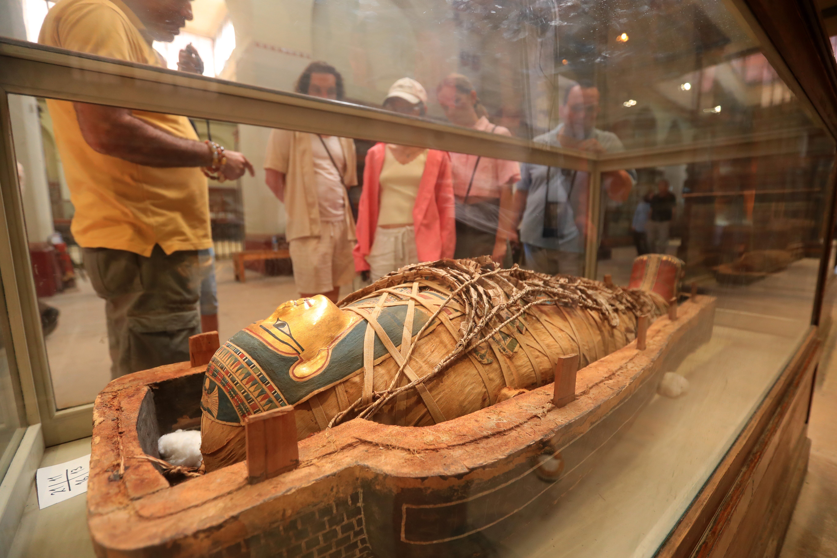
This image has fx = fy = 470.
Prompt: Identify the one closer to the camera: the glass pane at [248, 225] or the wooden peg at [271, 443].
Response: the wooden peg

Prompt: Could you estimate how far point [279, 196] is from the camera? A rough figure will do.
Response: 1089 millimetres

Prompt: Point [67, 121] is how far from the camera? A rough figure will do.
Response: 829 millimetres

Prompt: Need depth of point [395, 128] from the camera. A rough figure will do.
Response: 1057 millimetres

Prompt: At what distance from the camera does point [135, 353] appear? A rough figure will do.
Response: 987 millimetres

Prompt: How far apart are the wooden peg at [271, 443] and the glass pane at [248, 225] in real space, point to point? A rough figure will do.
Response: 733 millimetres

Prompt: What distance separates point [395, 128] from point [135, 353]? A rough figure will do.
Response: 739 millimetres

